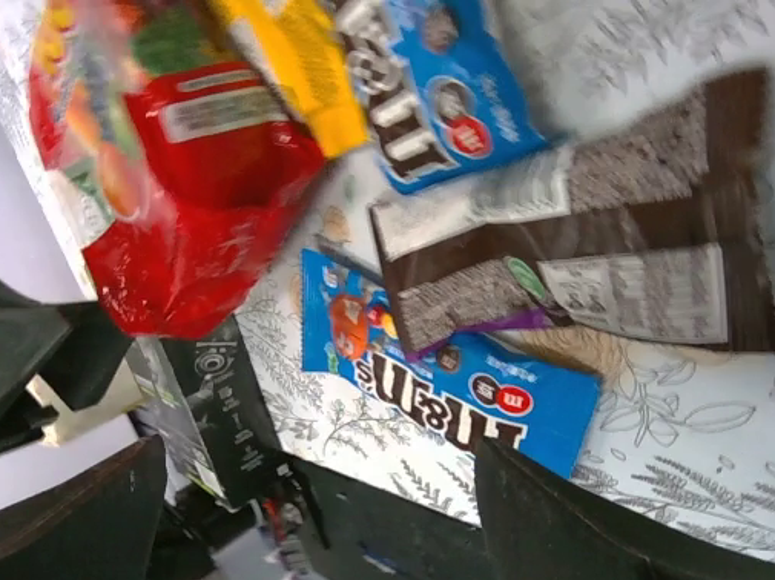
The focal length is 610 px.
Seen from the wrist camera, the red candy bag at (168, 134) is offset from the fingertips by 6 cm left.
The red candy bag at (168, 134) lies at roughly 22 cm from the camera.
